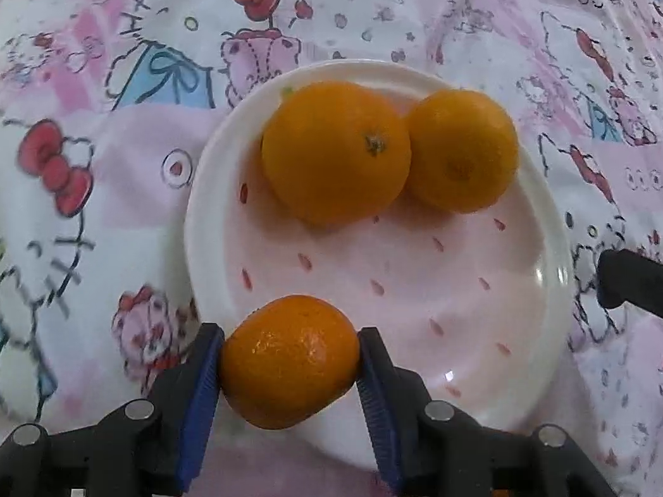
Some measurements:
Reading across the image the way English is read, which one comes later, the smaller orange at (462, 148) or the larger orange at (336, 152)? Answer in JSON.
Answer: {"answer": "the smaller orange"}
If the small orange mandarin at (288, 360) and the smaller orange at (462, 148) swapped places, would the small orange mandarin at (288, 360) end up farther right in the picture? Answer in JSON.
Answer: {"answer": "yes"}
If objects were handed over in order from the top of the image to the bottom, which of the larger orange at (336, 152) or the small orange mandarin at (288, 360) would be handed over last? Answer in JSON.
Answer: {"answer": "the small orange mandarin"}
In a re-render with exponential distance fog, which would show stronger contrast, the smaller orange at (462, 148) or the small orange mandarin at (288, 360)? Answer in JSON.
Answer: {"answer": "the small orange mandarin"}
